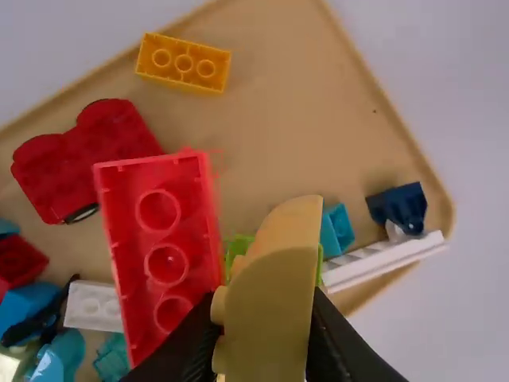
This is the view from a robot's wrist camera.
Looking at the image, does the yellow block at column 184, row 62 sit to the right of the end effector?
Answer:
no
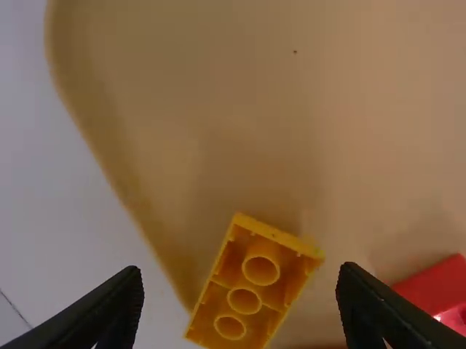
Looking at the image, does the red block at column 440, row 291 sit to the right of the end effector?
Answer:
yes
